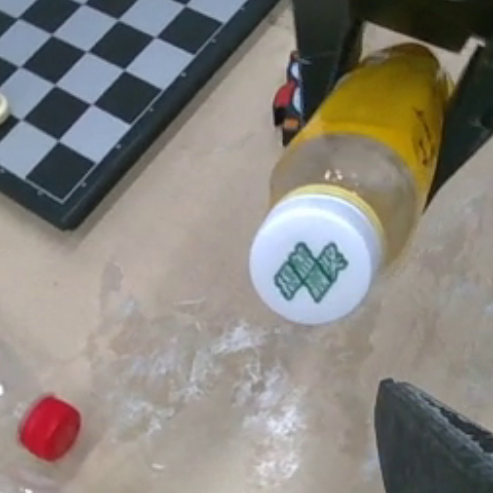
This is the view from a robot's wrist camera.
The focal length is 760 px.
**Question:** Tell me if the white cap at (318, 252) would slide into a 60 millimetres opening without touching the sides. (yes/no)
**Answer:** Yes.

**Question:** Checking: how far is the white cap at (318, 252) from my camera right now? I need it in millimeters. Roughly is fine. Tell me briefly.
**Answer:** Estimated at 176 millimetres.

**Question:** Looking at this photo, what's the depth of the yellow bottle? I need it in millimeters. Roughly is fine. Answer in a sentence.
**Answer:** I'd say 195 millimetres.

